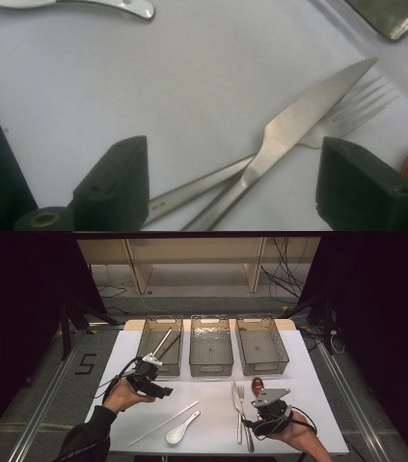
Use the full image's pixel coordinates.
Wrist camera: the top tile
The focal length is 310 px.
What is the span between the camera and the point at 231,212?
179 millimetres

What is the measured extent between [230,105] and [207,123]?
0.069 ft

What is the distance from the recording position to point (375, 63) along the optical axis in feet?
0.759

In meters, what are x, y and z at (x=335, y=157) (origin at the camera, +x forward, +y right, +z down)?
(0.089, 0.038, 0.012)

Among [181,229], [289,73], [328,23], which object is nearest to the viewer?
[181,229]

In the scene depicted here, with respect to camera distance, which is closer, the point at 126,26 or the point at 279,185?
the point at 279,185

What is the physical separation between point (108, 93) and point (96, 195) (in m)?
0.149

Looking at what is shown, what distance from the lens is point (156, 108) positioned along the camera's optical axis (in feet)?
0.676

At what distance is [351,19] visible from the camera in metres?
0.248

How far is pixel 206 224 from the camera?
0.559 ft

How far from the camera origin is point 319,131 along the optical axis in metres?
0.201

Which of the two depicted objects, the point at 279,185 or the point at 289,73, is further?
the point at 289,73

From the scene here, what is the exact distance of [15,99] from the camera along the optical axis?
0.666 feet

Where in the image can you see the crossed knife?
[274, 161]

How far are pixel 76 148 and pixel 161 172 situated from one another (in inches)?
2.16

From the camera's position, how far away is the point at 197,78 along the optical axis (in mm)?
218

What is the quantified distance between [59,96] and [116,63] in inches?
1.73

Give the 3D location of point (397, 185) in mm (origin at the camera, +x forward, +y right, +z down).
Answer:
(70, 44, 16)
